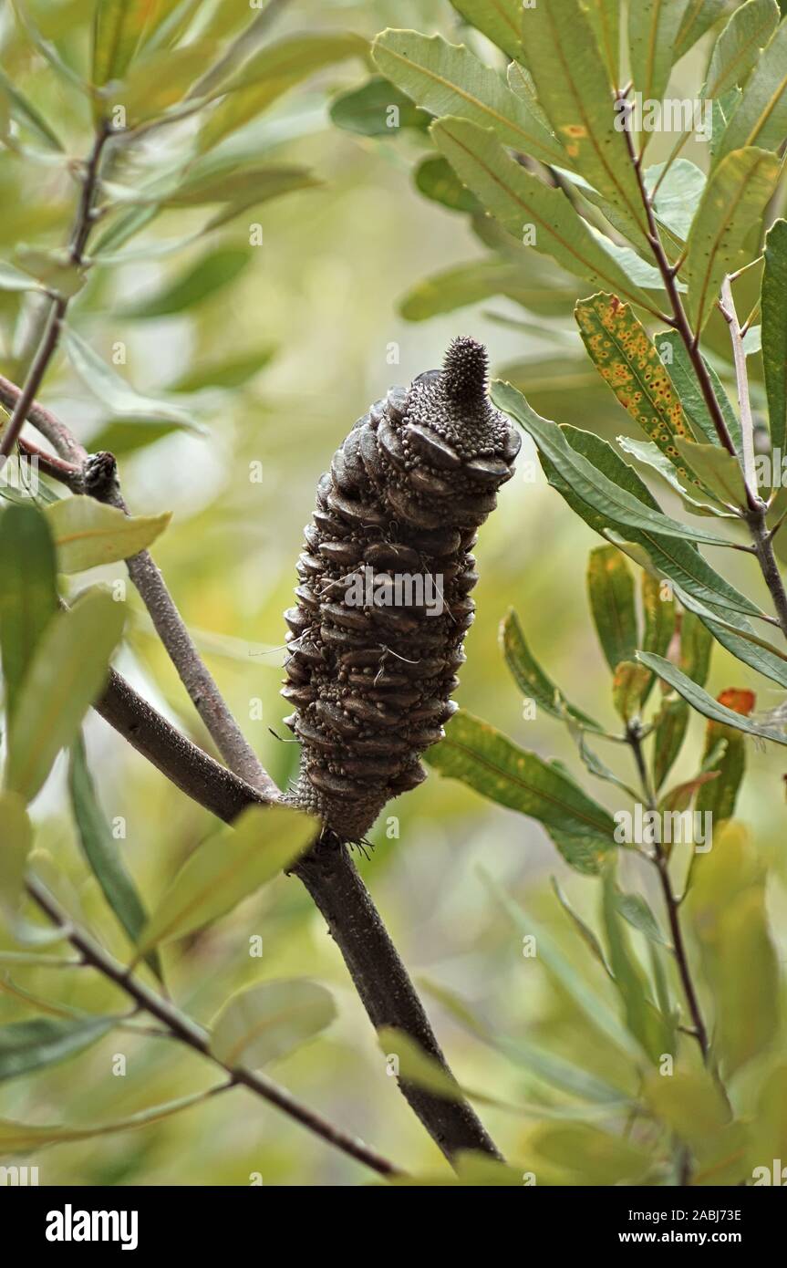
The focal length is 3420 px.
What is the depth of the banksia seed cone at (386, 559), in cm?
81.4
